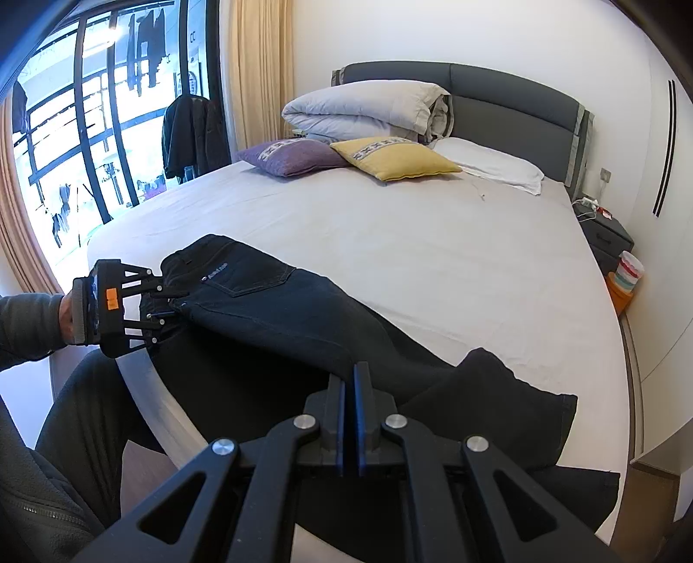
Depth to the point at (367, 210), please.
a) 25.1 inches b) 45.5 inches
a
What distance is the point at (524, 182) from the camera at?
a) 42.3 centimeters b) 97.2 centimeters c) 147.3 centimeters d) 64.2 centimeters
b
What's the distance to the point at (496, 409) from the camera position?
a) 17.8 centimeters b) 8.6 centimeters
a
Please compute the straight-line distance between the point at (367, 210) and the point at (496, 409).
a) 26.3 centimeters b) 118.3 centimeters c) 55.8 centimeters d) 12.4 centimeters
c
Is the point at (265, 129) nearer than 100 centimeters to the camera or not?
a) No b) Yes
a
